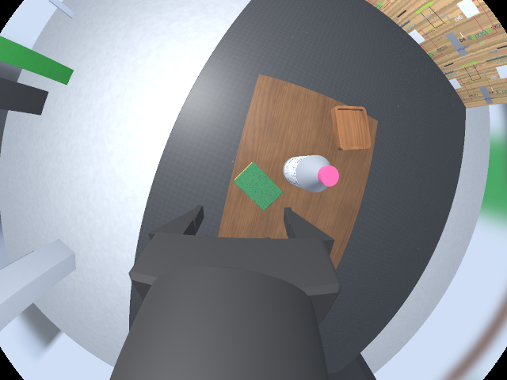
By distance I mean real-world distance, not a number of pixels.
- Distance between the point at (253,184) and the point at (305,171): 128 mm
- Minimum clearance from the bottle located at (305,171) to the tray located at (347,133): 90 mm
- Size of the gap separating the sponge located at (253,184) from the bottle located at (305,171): 26 mm
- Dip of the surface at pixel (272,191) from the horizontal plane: 0 deg
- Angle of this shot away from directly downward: 9 deg
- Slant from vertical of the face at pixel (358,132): 90 deg
